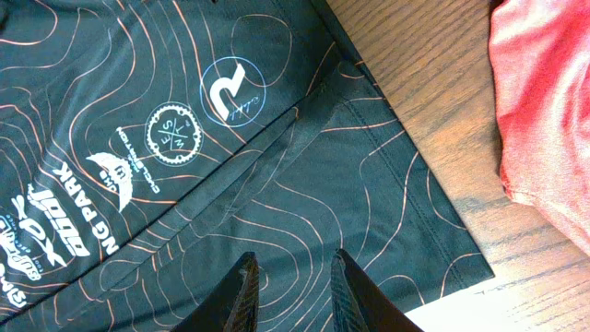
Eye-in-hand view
Of point <190, 216> and point <371, 86>, the camera is closer to point <371, 86>.
Out of point <401, 88> and point <60, 45>, the one further from the camera is point <60, 45>.
The estimated distance from point <441, 315> to point <190, 216> is 180 millimetres.
Relative to the camera, point <387, 224> sits at a depth of 188 millimetres.
Point <206, 151> appears at a camera distance of 203 millimetres.
The actual distance between point <371, 86> and point <387, 224> is close to 86 millimetres.
The estimated depth of point <441, 315> from the camera is 191 millimetres.
Point <206, 151> and point <60, 45> are 131 millimetres apart.
